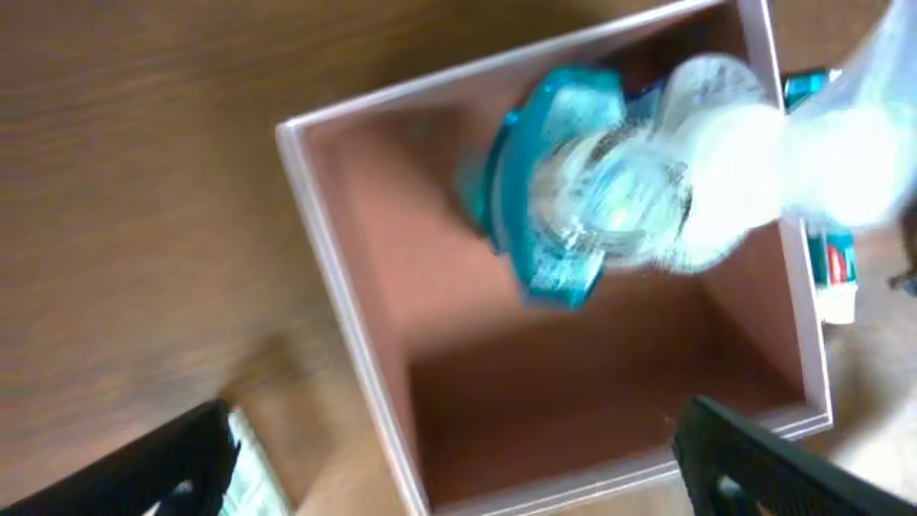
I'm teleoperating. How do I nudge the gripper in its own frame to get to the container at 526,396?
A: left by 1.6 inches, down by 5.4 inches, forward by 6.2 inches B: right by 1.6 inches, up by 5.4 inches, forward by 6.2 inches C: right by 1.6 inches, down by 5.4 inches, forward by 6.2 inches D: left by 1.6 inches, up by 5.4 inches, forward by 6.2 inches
C

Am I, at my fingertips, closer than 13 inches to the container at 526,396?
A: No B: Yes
B

